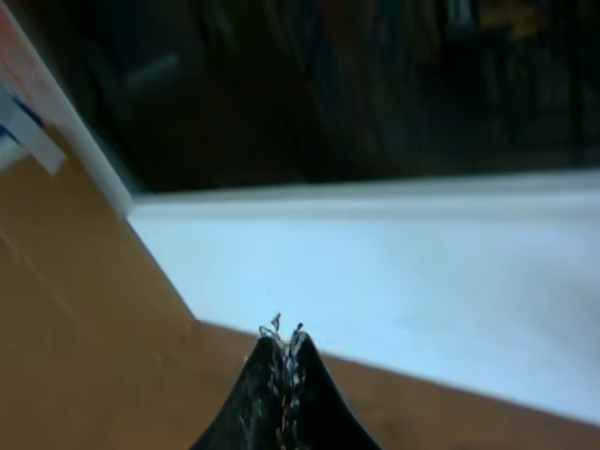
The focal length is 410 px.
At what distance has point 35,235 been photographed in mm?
795

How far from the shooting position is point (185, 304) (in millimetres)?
1077

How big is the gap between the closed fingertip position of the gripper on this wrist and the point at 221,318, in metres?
0.952

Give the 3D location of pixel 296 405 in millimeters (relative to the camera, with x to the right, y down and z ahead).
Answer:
(-1, 29, 64)

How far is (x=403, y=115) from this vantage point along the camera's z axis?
73.8 cm

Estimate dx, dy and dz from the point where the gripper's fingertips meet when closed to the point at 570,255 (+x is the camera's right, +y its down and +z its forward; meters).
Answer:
(0.285, -0.003, 0.340)

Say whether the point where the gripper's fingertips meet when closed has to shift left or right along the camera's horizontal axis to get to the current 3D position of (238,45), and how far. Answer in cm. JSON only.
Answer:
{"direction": "left", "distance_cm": 11.9}

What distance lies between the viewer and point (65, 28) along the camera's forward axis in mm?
862

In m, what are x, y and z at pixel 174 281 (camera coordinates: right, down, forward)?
(-0.325, 0.147, 1.028)

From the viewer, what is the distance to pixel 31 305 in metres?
0.784

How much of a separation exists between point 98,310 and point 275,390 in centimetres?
95.8

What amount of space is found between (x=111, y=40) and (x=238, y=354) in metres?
0.779

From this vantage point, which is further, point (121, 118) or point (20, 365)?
point (121, 118)

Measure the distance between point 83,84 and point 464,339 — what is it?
0.929 m

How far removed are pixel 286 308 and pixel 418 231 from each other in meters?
0.373

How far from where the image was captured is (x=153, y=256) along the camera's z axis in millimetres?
1009

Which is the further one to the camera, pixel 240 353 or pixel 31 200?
pixel 240 353

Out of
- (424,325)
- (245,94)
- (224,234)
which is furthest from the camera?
(245,94)

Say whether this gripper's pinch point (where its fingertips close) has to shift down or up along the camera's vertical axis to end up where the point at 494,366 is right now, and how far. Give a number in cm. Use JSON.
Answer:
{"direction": "down", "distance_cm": 16.9}

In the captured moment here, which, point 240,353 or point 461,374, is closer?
point 461,374

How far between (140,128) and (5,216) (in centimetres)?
35.7

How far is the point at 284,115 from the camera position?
32.17 inches

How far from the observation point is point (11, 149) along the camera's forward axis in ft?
2.515

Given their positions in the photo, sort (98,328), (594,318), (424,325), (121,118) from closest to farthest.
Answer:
(594,318) < (424,325) < (98,328) < (121,118)

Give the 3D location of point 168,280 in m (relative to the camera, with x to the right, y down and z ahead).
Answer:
(-0.346, 0.146, 1.041)

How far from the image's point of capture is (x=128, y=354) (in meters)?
0.951

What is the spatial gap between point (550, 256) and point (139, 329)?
2.868ft
